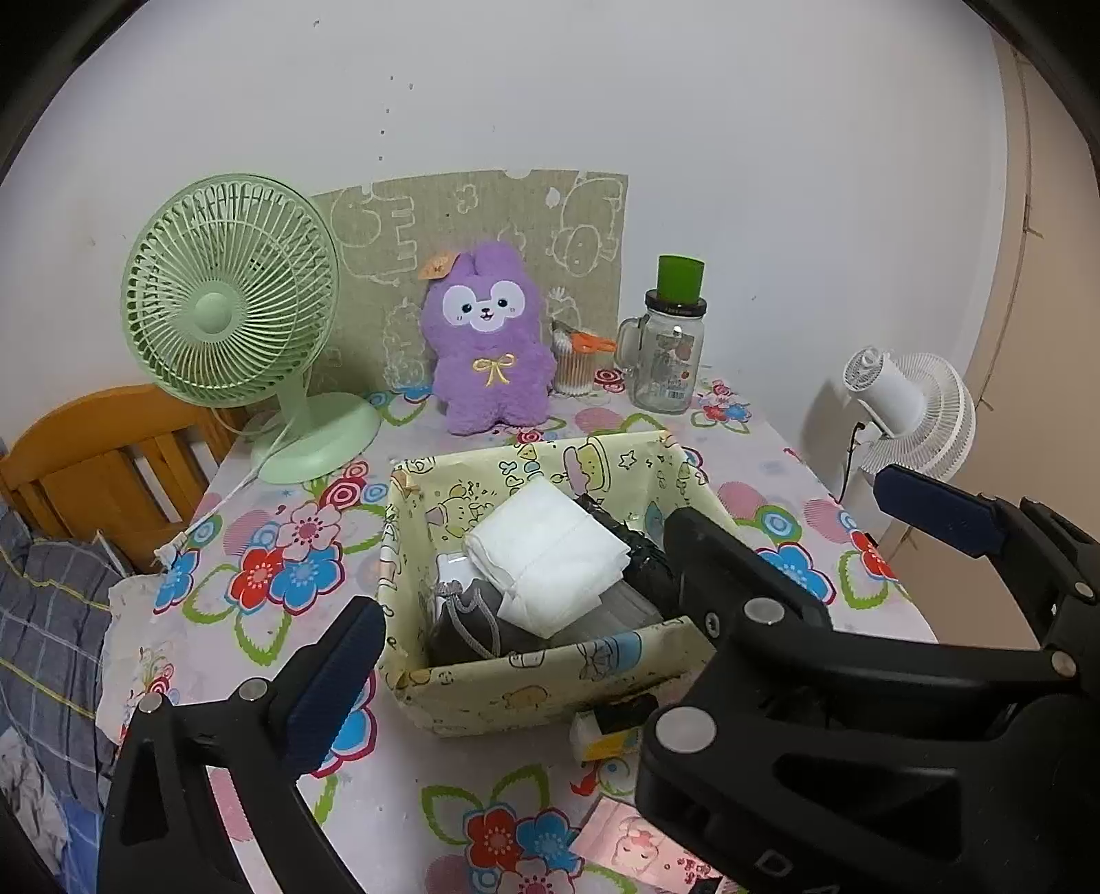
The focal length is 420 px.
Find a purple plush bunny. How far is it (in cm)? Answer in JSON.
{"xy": [485, 344], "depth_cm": 42.5}
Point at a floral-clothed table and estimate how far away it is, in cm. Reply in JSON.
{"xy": [289, 551], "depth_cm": 32.6}
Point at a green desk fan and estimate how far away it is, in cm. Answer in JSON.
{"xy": [227, 303], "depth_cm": 23.2}
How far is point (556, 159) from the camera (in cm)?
40.5
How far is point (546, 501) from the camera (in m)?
0.27
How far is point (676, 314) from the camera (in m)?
0.42
